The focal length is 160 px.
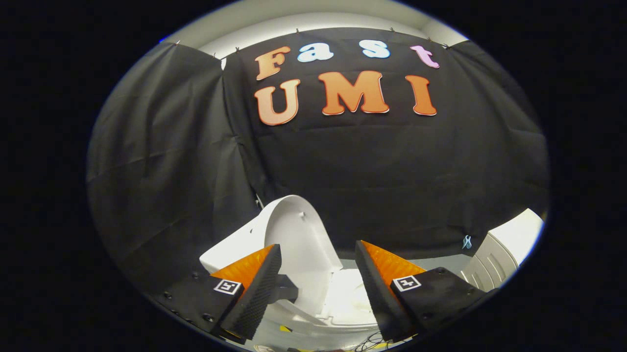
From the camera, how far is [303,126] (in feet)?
3.05

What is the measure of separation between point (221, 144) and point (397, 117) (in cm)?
112.2

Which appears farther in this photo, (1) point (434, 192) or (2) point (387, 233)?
(2) point (387, 233)

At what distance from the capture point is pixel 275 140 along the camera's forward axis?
3.341 ft

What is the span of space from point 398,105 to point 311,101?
20.83 inches

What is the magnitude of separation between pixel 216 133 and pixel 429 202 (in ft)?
4.91

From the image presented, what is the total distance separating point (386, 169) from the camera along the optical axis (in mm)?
885

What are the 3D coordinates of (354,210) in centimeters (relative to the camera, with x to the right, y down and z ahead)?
(24.2, 21.2, 102.3)

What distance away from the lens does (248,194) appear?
3.491 feet

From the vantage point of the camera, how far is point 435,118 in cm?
71.7

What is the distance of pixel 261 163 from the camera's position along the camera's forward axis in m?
1.12

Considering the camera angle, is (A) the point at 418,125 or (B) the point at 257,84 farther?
(B) the point at 257,84

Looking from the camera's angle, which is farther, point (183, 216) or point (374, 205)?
point (374, 205)

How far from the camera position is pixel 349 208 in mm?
1030

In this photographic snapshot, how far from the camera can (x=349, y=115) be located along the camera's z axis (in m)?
0.84

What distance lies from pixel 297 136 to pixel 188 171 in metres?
0.71

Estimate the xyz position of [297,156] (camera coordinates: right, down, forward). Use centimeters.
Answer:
(-13.2, -18.9, 101.0)
